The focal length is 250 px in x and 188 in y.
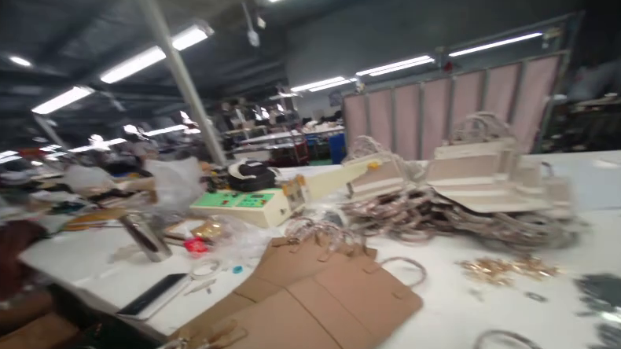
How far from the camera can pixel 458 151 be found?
0.794 meters

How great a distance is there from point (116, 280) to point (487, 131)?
4.223 ft

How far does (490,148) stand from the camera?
2.604ft

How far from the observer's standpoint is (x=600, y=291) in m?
0.440

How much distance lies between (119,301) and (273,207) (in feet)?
1.928

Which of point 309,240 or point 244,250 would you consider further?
point 244,250

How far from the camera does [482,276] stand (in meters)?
0.504

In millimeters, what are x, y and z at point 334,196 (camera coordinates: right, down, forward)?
(101, 129, 1056)

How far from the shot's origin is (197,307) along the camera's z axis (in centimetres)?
52.6

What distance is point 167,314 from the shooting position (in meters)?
0.500

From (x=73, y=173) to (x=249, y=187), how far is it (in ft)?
6.951

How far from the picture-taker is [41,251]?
3.666ft

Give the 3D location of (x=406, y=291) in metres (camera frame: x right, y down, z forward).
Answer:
(0.200, 0.319, 0.463)

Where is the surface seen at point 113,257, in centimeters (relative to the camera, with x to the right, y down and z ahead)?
(-79.6, 44.0, 89.4)

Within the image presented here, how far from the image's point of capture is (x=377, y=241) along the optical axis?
0.689 m

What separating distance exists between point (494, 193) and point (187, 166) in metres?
1.092

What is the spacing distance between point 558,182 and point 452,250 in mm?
522

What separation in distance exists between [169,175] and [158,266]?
1.583 feet

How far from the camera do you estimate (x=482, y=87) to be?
298.9cm
